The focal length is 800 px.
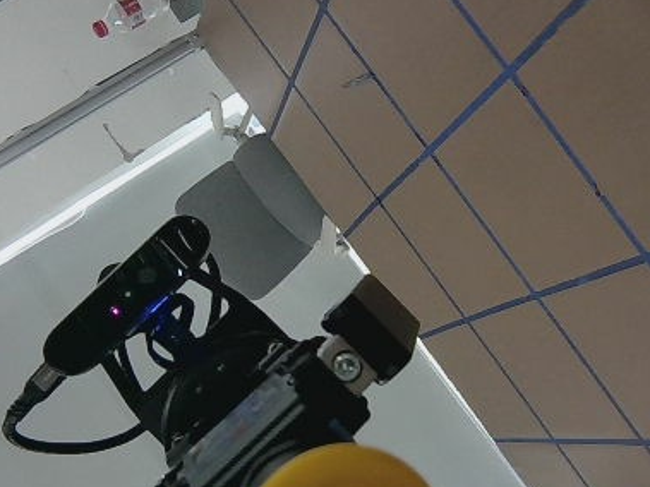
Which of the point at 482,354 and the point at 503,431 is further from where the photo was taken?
the point at 503,431

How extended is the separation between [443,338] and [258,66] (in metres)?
0.573

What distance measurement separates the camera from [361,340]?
9.18 inches

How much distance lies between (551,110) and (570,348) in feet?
1.241

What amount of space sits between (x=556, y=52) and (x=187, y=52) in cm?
90.5

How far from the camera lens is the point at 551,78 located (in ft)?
2.628

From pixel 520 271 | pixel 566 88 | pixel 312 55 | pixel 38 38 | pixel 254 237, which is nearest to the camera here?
pixel 566 88

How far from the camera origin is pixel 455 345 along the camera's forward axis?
4.548ft

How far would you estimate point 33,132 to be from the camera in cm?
140.6

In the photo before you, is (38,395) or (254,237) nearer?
(38,395)

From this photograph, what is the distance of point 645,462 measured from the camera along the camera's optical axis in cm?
108.2

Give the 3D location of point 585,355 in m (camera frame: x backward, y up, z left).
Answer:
(-1.052, -0.148, -0.342)

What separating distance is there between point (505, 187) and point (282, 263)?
4.853 feet

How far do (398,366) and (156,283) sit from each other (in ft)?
0.423

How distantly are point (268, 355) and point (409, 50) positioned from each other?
0.748 metres

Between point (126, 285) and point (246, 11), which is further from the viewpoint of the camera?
point (246, 11)

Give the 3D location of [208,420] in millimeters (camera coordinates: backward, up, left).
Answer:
(-299, -67, 44)

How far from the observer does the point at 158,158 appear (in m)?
2.680

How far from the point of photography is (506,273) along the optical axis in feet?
3.581

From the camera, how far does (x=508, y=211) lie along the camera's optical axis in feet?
3.298

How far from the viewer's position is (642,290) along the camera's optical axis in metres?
0.875

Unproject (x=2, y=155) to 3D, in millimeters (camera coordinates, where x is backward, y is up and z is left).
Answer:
(-1387, 154, 563)

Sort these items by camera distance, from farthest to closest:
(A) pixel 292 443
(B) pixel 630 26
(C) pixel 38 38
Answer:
(C) pixel 38 38
(B) pixel 630 26
(A) pixel 292 443
